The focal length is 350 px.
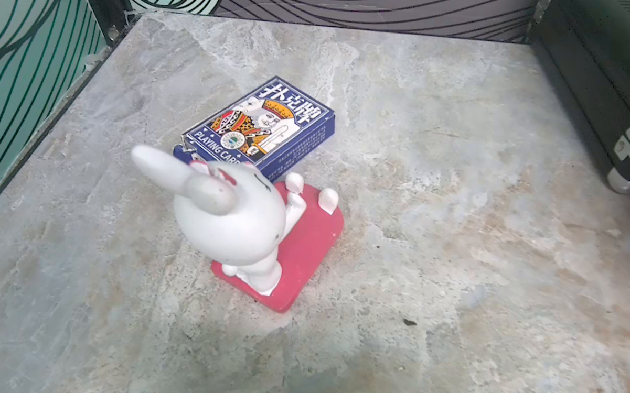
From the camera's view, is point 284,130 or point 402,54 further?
point 402,54

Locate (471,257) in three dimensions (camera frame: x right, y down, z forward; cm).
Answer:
(9.2, 3.4, 20.4)

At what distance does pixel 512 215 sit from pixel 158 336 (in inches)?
8.58

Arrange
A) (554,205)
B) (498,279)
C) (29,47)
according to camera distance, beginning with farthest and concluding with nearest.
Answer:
(29,47), (554,205), (498,279)

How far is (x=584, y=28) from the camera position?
27.5cm

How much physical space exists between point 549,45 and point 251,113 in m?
0.26

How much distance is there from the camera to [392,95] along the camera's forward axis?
0.30m

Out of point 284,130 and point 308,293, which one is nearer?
point 308,293

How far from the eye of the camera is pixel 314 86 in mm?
310

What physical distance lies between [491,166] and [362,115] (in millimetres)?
102

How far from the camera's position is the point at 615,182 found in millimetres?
232

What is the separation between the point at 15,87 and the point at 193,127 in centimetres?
18.3

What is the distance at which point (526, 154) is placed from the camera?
25.6cm

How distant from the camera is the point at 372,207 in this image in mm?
226

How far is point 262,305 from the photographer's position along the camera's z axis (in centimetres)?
18.6

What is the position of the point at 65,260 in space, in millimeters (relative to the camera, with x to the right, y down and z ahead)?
(-148, 36, 208)

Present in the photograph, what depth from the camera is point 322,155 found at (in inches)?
10.14

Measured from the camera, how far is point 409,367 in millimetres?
166

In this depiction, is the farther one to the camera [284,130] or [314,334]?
[284,130]

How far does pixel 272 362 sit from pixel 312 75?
0.768 ft

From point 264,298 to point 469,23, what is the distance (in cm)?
36.2

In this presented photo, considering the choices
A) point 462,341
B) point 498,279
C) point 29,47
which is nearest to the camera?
point 462,341

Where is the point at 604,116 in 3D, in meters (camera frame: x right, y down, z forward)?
(0.196, -0.050, 0.242)
